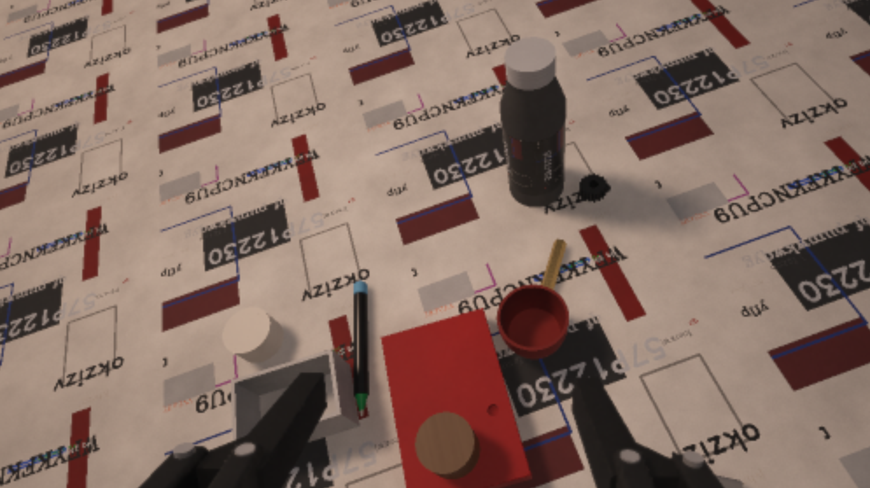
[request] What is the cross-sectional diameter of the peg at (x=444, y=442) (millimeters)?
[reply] ~33 millimeters
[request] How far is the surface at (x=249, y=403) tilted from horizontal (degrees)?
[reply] ~90 degrees
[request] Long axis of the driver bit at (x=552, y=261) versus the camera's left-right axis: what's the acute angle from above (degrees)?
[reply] ~69 degrees
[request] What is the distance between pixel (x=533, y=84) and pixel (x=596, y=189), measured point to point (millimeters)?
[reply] ~112 millimeters
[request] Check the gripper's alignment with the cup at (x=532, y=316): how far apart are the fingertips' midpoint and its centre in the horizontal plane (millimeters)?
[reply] ~87 millimeters
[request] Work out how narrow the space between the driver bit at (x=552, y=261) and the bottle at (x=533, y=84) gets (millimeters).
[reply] ~35 millimeters
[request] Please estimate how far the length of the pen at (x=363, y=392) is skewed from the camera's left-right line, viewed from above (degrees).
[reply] ~86 degrees
